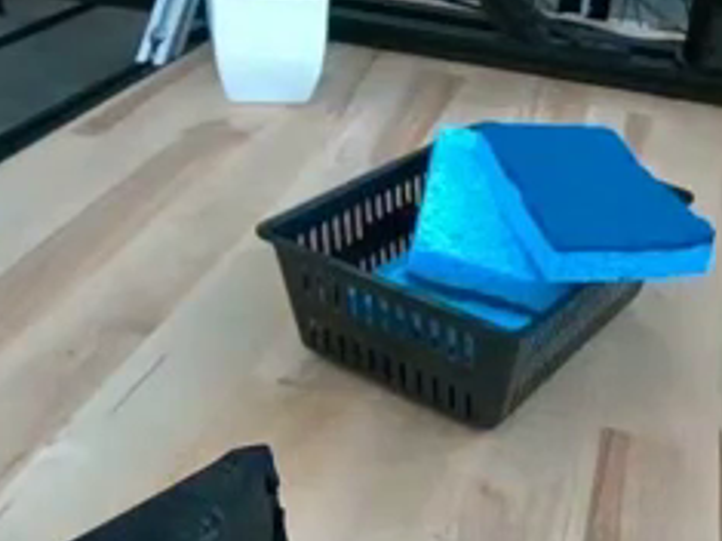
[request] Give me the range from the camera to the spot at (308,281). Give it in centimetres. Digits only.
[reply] 37.7
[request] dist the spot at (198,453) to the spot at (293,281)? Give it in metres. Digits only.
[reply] 0.075
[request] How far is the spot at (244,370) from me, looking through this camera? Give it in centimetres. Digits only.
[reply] 38.7
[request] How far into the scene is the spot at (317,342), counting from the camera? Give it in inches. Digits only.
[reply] 15.4
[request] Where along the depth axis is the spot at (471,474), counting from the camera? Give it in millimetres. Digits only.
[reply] 335
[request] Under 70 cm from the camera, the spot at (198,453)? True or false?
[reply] True
